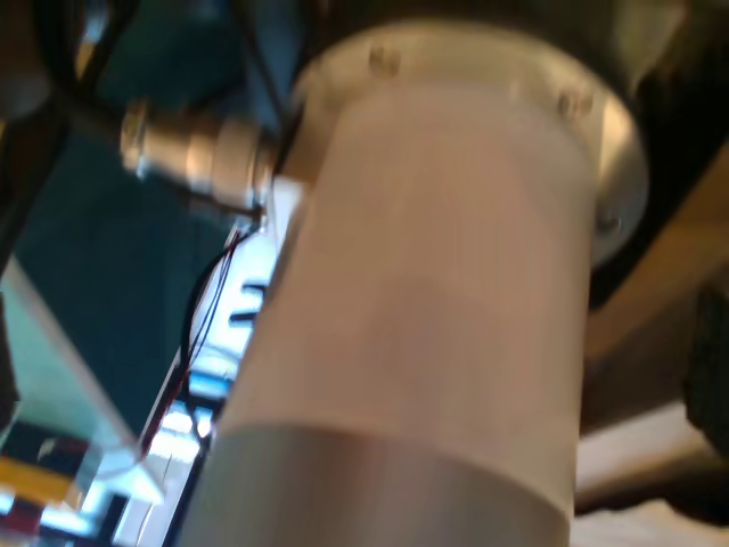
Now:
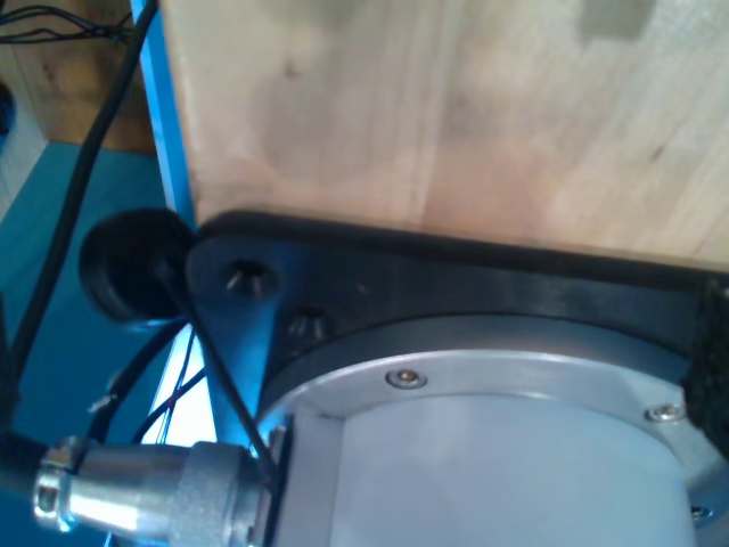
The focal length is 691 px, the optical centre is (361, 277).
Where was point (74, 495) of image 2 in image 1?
[147, 140]
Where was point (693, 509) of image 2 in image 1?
[611, 228]
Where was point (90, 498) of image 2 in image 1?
[159, 145]
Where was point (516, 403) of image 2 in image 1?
[460, 90]
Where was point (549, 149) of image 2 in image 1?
out of view
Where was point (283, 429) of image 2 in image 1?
[295, 113]
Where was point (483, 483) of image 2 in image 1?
[423, 132]
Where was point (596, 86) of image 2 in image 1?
out of view
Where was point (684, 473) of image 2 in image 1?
[596, 180]
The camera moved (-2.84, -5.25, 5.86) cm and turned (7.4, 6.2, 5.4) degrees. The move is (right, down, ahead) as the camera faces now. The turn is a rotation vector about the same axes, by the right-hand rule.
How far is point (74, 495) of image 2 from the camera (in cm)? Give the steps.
Match in image 1: (147, 140)
Lens distortion: small
Without the rotation = (147, 140) rotated by (-7.4, -6.2, -5.4) degrees = (58, 252)
Parallax in y = 252 - 495 = -243 px
Pixels from centre = 252 - 277 = -25 px
Depth = (focal length * move down - pixels from centre * move ahead) / parallax = (691 * (-5.25) - (-25) * 5.86) / (-243) = (-3627.75 - (-146.5)) / (-243) = -3481.25 / (-243) = 14.3 cm
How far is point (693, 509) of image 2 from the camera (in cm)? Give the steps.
Match in image 1: (611, 228)
Lens distortion: small
Without the rotation = (611, 228) rotated by (-7.4, -6.2, -5.4) degrees = (527, 298)
Parallax in y = 298 - 509 = -211 px
Pixels from centre = 298 - 277 = 21 px
Depth = (focal length * move down - pixels from centre * move ahead) / parallax = (691 * (-5.25) - 21 * 5.86) / (-211) = (-3627.75 - 123.06) / (-211) = -3750.81 / (-211) = 17.8 cm
